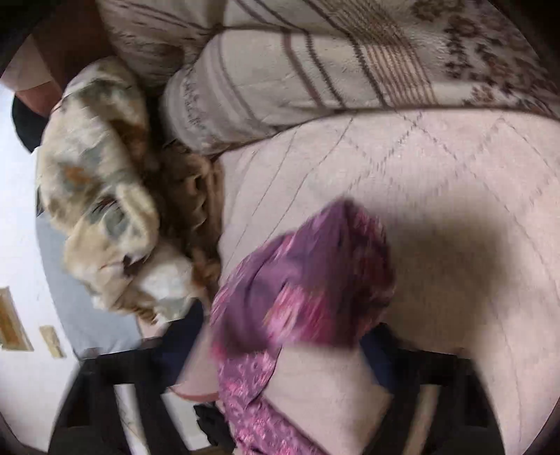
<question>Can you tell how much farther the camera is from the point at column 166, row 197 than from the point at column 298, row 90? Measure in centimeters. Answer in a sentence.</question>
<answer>Behind the point at column 298, row 90, at a greater camera distance, sits the point at column 166, row 197, by 22.4 cm.</answer>
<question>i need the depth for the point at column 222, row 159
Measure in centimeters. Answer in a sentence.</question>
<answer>The range from the camera to the point at column 222, row 159 is 25.5 cm.</answer>
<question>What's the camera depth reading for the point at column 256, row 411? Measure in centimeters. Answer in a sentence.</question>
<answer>Along the camera's viewing axis, the point at column 256, row 411 is 24.3 cm out.</answer>
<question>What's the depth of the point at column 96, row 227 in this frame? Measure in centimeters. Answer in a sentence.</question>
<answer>The camera sees the point at column 96, row 227 at a depth of 22.2 cm.</answer>
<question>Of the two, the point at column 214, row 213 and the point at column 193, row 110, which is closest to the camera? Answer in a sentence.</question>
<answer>Between the point at column 214, row 213 and the point at column 193, row 110, the one that comes first in depth is the point at column 193, row 110.</answer>
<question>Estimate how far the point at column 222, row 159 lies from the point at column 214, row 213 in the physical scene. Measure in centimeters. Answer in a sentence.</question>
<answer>Measured in 3D, the distance from the point at column 214, row 213 to the point at column 222, row 159 is 7.5 cm.</answer>
